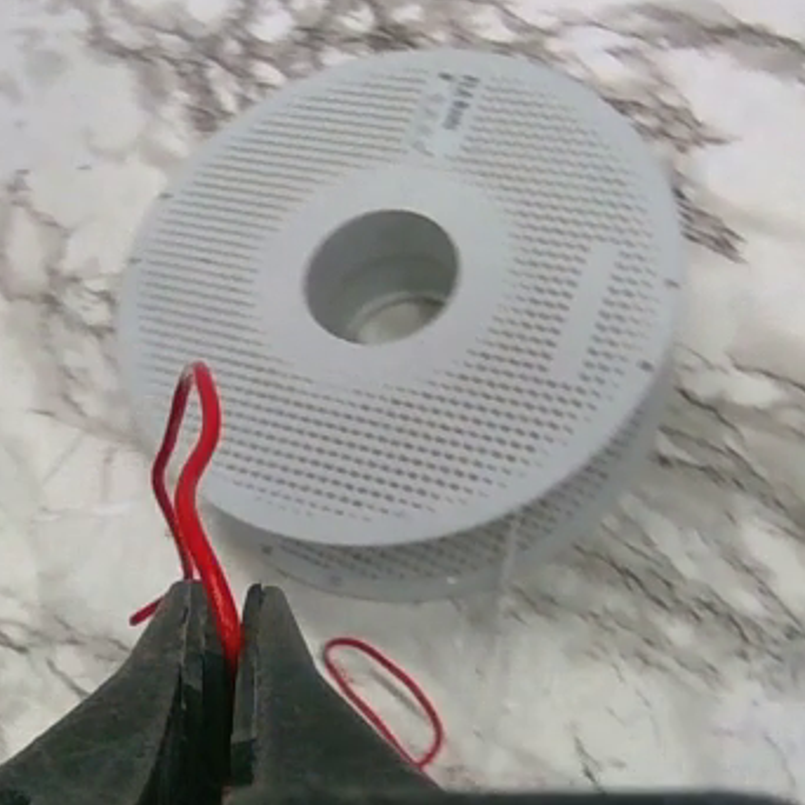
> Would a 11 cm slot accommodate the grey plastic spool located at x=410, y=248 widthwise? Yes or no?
no
